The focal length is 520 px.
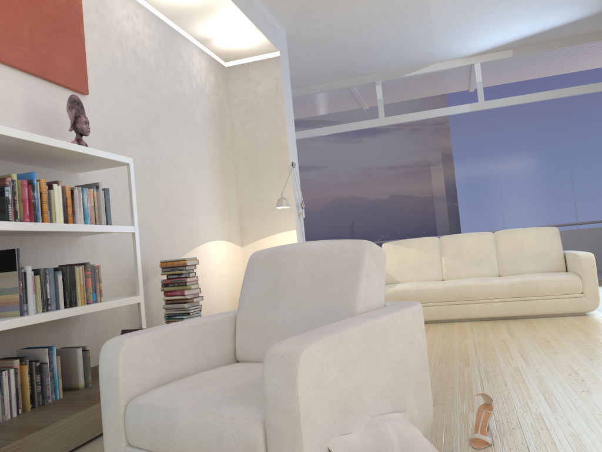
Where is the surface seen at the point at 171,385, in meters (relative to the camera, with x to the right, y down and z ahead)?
(-0.46, 0.57, 1.87)

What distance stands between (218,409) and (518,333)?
334cm

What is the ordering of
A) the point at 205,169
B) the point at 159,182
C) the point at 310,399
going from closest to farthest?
the point at 310,399
the point at 159,182
the point at 205,169

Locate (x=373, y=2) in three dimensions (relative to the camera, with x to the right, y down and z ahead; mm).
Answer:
(830, -2556, 5957)

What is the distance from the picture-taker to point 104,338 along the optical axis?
376cm

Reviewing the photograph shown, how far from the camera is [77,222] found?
3019 millimetres

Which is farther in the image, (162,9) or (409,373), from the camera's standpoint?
(162,9)

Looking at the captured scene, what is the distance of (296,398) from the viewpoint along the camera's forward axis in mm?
1348

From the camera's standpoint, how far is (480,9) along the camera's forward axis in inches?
253

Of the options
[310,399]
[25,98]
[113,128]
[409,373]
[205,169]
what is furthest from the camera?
[205,169]

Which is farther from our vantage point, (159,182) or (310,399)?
(159,182)

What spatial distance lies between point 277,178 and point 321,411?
16.2ft

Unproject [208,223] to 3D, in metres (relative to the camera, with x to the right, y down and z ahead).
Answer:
(-0.98, -0.03, 5.56)

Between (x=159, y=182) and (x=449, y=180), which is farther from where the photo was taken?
(x=449, y=180)

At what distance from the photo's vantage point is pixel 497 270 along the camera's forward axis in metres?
5.50

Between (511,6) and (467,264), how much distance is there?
3315 millimetres

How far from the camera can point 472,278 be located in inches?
209

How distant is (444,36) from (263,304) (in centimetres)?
615

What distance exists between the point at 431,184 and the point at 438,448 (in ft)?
43.8

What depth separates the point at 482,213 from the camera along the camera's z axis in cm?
801

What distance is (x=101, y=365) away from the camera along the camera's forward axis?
1.87 metres

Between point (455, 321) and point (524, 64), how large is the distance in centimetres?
529

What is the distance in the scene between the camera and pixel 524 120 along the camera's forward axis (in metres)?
7.87
